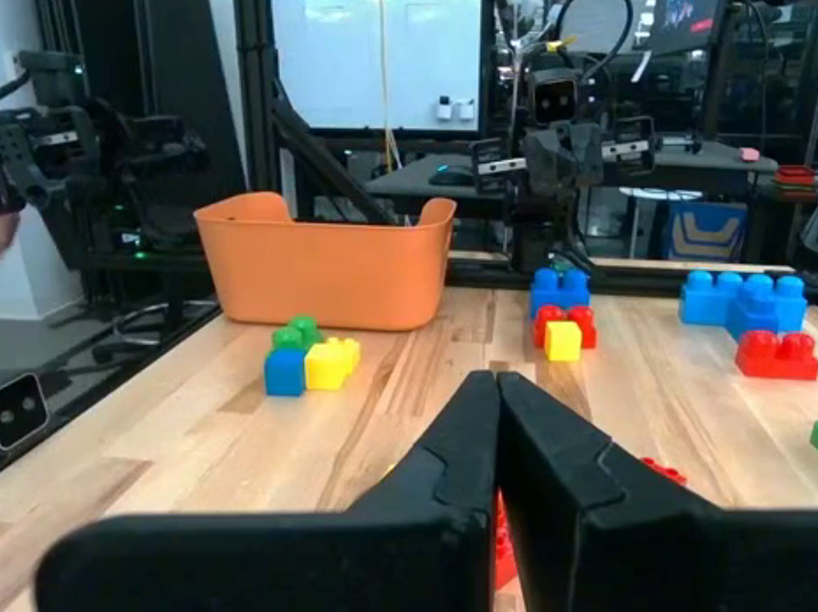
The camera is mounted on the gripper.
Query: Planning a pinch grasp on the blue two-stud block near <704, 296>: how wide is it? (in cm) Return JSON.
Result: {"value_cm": 5.5}
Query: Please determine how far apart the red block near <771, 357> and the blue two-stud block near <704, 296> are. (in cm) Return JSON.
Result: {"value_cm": 13.6}
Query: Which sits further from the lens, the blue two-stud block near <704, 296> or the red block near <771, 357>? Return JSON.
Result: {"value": "blue two-stud block"}
